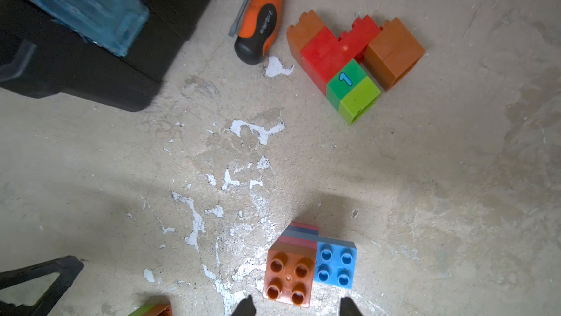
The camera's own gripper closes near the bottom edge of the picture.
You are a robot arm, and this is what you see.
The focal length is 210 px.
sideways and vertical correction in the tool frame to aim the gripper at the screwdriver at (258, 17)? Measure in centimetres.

left: 3.6 cm; up: 13.2 cm

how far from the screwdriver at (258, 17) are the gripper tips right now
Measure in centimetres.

22.9 cm

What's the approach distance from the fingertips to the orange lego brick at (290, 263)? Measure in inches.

1.6 in

